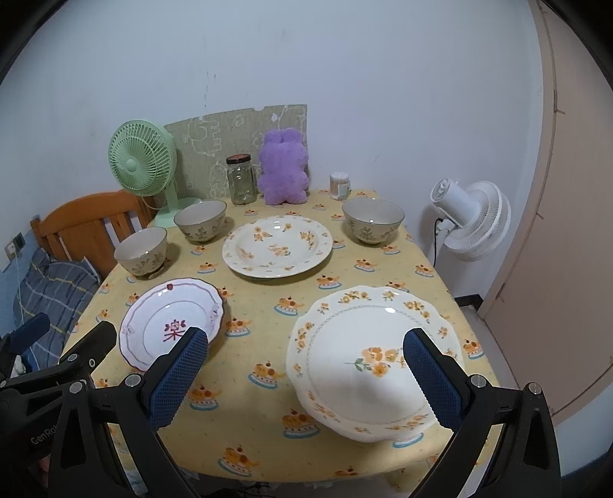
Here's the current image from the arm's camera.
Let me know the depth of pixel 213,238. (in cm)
51.0 cm
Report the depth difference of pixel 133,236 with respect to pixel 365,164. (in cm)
-27.3 cm
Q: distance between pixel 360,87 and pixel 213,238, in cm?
58.8 cm
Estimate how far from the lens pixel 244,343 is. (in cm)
29.2 cm
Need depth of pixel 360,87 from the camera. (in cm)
53.6 cm
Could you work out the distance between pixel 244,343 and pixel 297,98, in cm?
63.4 cm
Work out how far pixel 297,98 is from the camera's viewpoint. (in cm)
55.5 cm
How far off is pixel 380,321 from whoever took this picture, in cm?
30.2 cm
